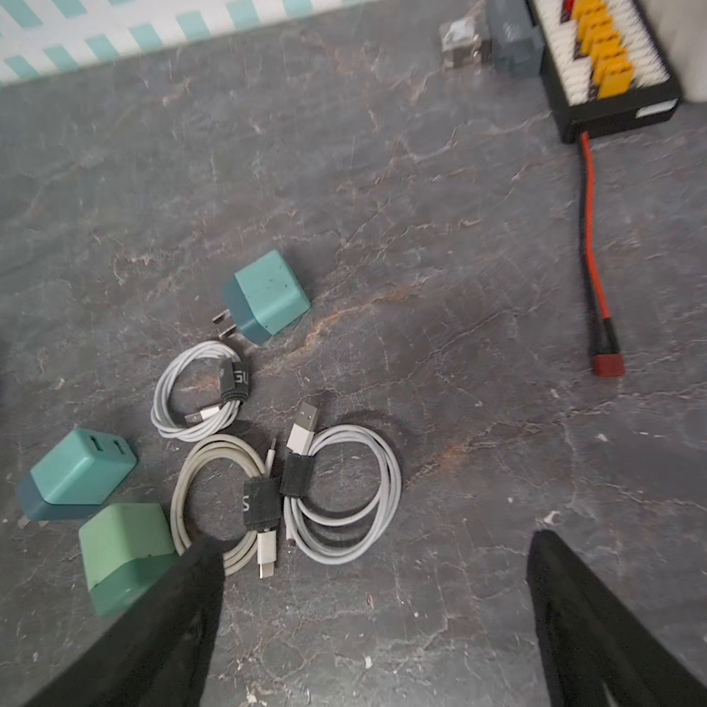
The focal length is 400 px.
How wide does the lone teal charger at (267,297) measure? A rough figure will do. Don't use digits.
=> Forty-seven millimetres.
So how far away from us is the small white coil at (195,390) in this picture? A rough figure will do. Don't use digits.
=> Two hundred seventy-one millimetres.
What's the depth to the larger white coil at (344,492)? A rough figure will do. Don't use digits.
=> Two hundred twenty-seven millimetres.
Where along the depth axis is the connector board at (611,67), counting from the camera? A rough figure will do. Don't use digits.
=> Two hundred forty-seven millimetres.
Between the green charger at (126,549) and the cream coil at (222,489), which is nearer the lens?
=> The green charger.
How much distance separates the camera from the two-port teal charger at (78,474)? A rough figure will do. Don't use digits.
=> Two hundred twenty-seven millimetres.
